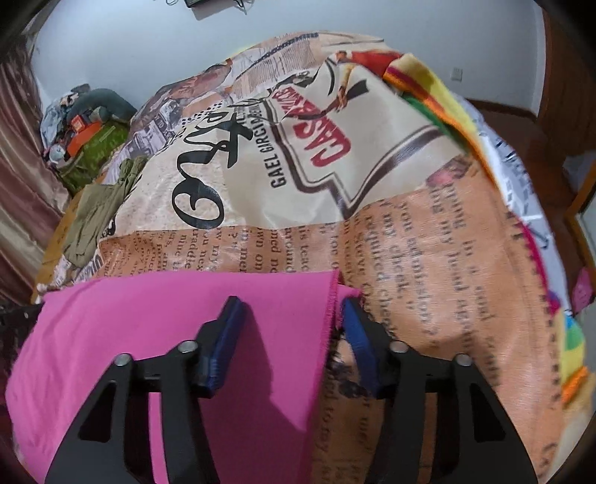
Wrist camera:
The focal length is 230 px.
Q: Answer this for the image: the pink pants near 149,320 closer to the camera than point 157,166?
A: yes
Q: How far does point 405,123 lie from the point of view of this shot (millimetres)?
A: approx. 127 millimetres
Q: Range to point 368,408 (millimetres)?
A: approx. 95 millimetres
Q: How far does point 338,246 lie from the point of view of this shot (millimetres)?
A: approx. 154 millimetres
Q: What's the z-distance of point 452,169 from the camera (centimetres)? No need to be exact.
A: approx. 11 centimetres
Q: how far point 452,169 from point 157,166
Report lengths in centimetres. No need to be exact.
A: approx. 27 centimetres
